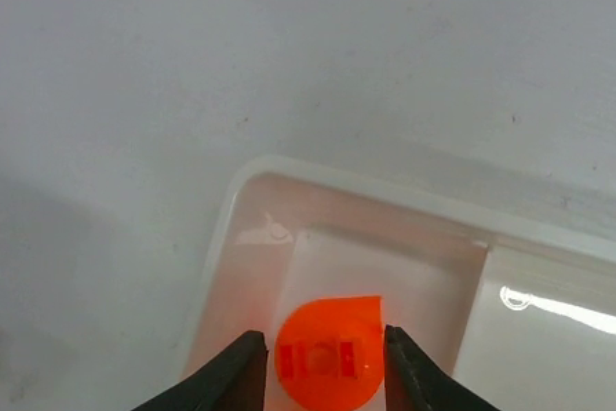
Depth reading at the round orange lego located at (330, 342), in millimeters? Tell me briefly. Estimated at 218 mm.
